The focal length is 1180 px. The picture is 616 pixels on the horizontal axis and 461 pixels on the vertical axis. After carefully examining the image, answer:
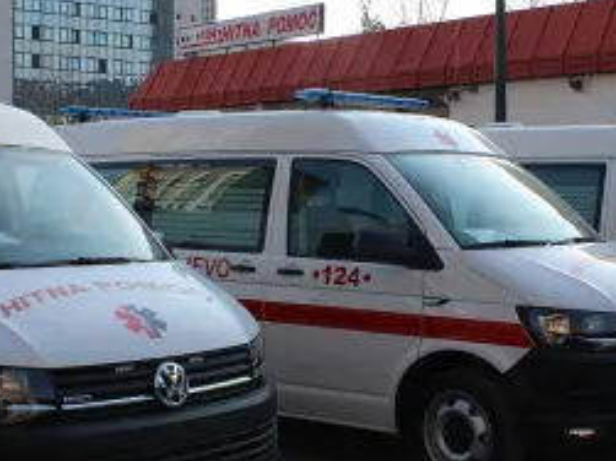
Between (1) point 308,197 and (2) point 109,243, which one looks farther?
(1) point 308,197

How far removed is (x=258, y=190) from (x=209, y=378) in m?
2.86

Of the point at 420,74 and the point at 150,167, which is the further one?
the point at 420,74

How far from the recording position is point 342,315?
6.98 metres

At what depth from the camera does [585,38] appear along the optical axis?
1956cm

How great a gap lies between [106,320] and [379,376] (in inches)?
97.4

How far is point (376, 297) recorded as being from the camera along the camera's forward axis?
683 cm

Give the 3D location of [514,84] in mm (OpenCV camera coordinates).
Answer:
(3653, -2589, 20634)

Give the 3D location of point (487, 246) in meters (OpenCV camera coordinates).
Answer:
(1.02, 0.09, 6.64)

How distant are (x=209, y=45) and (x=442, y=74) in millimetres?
10339

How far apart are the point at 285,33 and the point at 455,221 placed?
21.1 metres

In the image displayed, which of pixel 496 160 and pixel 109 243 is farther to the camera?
pixel 496 160

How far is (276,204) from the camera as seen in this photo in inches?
293

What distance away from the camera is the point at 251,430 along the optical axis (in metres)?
4.92

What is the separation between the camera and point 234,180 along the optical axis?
7.74 metres

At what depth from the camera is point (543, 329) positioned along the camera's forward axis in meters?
6.18

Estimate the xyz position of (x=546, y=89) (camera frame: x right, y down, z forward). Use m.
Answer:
(4.14, -2.46, 20.24)

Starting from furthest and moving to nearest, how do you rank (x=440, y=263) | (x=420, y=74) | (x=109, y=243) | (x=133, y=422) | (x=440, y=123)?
(x=420, y=74) → (x=440, y=123) → (x=440, y=263) → (x=109, y=243) → (x=133, y=422)

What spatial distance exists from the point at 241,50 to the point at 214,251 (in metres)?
19.6

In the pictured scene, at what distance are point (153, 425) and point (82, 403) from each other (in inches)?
11.2

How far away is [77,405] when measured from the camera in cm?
442

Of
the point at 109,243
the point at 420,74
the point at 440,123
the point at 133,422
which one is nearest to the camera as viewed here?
the point at 133,422

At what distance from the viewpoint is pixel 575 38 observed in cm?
1968
